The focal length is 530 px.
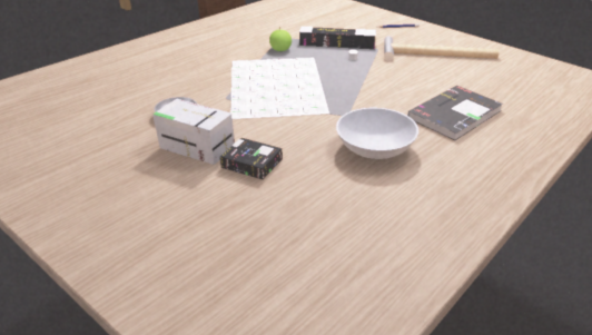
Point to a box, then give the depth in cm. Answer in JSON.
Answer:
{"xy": [194, 130], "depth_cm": 98.1}

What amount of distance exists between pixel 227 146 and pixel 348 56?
0.517m

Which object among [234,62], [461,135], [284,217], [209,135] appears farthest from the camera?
[234,62]

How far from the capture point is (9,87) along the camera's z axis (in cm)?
127.9

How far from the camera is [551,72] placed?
1306 millimetres

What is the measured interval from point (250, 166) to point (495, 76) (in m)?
0.716

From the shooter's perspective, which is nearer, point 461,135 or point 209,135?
point 209,135

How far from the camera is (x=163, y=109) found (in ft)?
3.361

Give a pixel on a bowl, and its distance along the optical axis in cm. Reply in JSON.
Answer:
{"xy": [376, 132], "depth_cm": 107.1}

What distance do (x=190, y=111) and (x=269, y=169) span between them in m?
0.188

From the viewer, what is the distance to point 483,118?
1.104m

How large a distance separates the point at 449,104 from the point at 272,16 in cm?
74.2

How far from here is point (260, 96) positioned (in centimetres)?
122.3

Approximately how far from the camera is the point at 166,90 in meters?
1.255

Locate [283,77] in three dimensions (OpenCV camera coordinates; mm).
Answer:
(-30, -221, 1302)

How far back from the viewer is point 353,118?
42.00 inches

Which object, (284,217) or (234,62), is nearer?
(284,217)

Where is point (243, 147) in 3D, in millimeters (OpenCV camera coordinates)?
(-97, -38, 1003)

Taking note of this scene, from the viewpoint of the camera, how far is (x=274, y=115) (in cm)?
115.1

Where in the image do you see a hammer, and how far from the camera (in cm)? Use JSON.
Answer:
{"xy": [434, 50], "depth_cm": 138.5}
